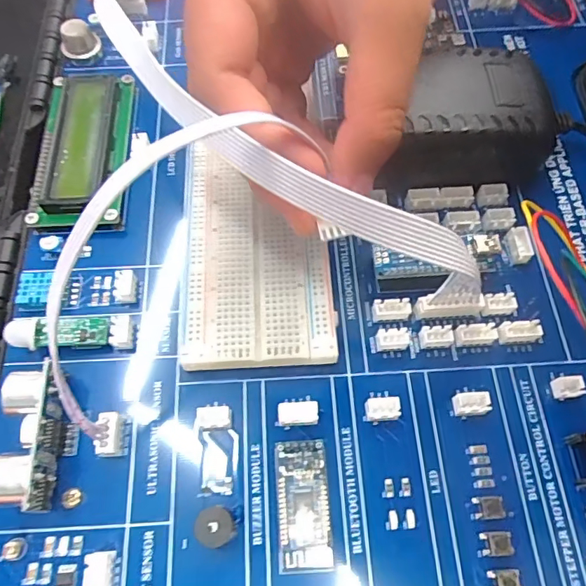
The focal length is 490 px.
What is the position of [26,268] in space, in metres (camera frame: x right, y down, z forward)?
(-0.105, -0.010, 0.193)

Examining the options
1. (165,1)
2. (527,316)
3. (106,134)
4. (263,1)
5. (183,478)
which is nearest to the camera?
(263,1)

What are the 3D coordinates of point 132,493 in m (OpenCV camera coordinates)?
(-0.052, 0.065, 0.160)

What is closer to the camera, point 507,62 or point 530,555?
point 530,555

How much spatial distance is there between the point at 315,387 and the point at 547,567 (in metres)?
0.090

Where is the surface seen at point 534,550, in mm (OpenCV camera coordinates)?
(75, 80, 153)

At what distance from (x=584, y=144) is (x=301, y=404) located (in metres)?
0.167

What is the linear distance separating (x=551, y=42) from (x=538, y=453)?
20.4 centimetres

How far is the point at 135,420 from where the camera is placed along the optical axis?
16.9 cm

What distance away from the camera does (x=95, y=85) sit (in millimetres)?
218

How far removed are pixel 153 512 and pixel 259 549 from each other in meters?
0.036

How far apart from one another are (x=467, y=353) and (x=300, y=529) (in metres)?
0.085

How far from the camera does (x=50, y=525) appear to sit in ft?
0.507

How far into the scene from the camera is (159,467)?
16.3 cm

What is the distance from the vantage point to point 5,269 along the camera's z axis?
0.191 m

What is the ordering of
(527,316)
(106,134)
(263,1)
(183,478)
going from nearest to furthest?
1. (263,1)
2. (183,478)
3. (527,316)
4. (106,134)

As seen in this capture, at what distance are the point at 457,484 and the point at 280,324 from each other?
0.080 meters

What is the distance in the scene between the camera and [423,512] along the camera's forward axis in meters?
0.158

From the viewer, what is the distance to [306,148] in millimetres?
146

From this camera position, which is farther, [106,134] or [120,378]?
[106,134]

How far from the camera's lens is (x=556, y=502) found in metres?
0.159

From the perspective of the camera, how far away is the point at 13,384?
15.7cm
